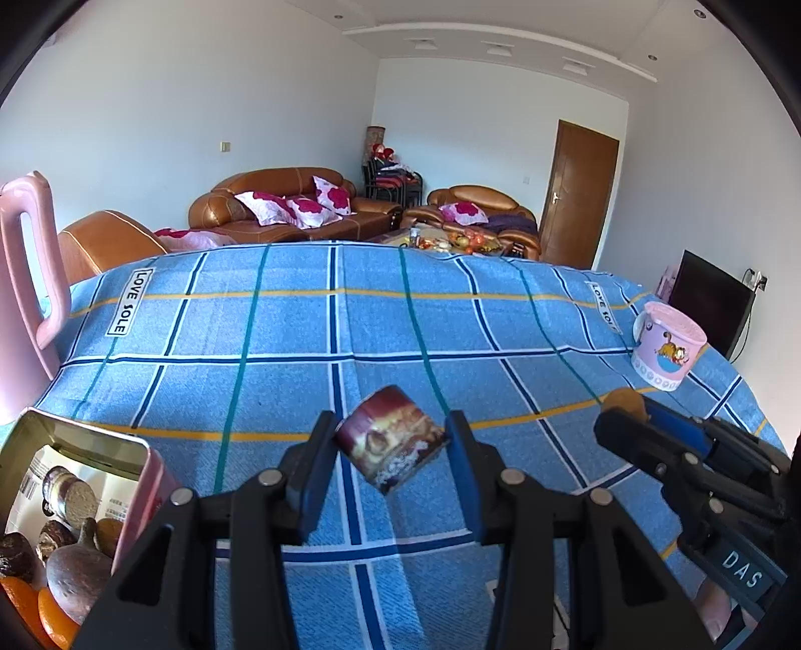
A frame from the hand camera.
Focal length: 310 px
How wide is the dark red snack located at [388, 436] where the fingers would close on it?
A. 1.2 in
B. 0.4 in
C. 0.8 in
D. 0.6 in
-> A
